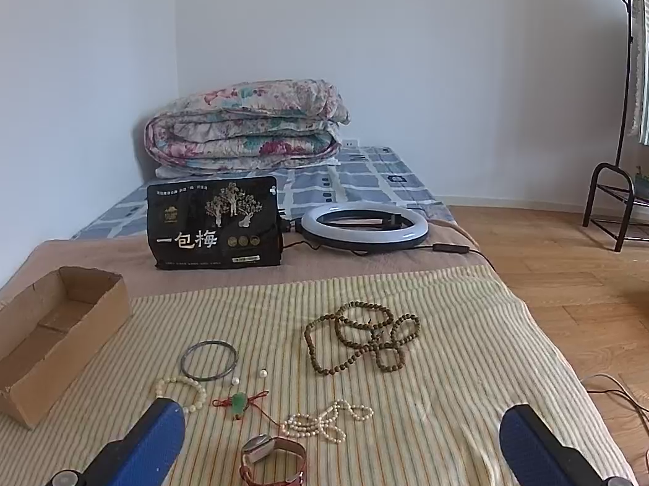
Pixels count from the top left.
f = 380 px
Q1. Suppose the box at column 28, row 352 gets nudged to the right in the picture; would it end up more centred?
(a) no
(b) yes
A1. (b)

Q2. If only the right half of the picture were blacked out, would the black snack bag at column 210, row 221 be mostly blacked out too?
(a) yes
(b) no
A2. (b)

